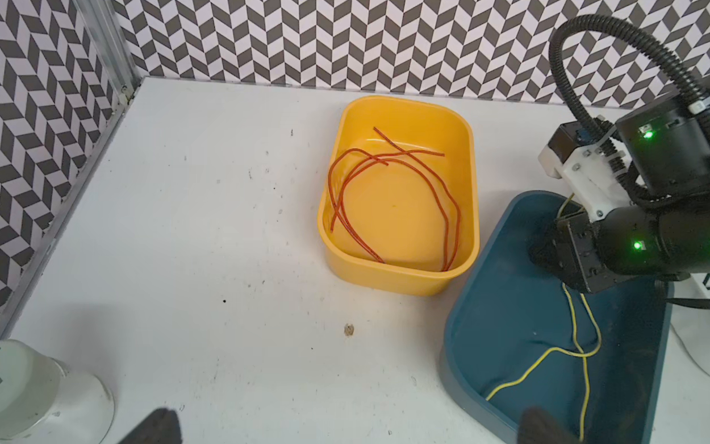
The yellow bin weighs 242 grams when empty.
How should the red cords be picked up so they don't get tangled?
Grip one strand and lift slowly.
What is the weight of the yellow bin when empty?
The yellow bin weighs 242 grams when empty.
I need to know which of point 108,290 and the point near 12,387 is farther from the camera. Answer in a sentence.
Of the pair point 108,290 and the point near 12,387, the one farther out is point 108,290.
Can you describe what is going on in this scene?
A black robot arm is reaching into a dark blue bin that holds thin yellow cords. Next to it on a white work surface is a yellow bin with red cords inside. The walls behind and to the left have a black, grey and white geometric pattern.
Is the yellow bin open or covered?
The yellow bin is open at the top.
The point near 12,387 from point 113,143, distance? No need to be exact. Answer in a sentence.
The point near 12,387 and point 113,143 sit about 37 cm from each other.
